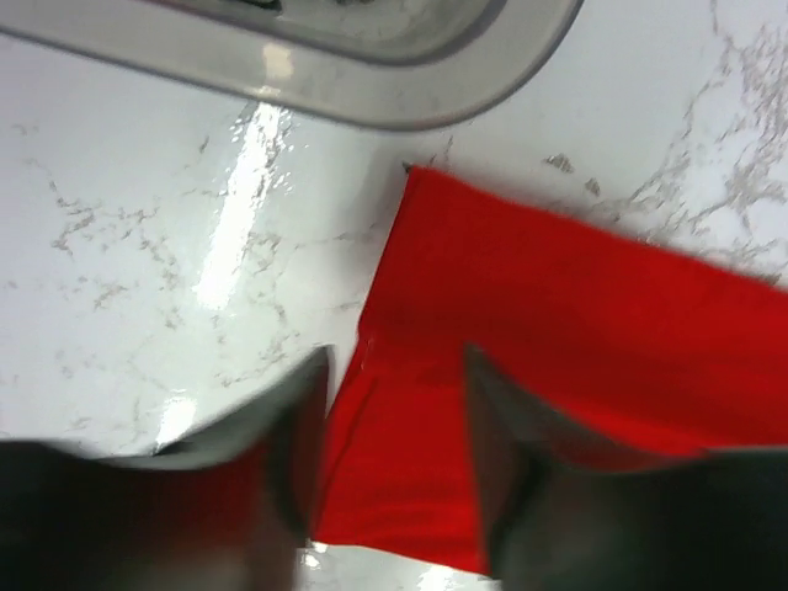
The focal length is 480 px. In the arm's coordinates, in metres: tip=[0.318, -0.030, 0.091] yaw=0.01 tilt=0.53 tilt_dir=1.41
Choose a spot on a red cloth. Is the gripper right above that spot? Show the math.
Red cloth: at (660, 347)
Where the gripper would land: (380, 278)
Error right in the image ≈ 0.147 m
Error up in the image ≈ -0.044 m
Image right, in the arm's axes = (cos(yaw), sin(yaw)) = (cos(0.01), sin(0.01)) = (1.000, 0.010)
Image up, in the arm's axes = (-sin(yaw), cos(yaw)) = (-0.010, 1.000)
Move = error right × image right + error up × image up = 0.147 × (1.000, 0.010) + (-0.044) × (-0.010, 1.000) = (0.147, -0.043) m
New position = tip + move = (0.318, -0.030) + (0.147, -0.043) = (0.465, -0.073) m
Distance to move = √(0.147² + (-0.043)²) = 0.153 m
Lined up (within 0.02 m)? 0.153 ≥ 0.02, so no
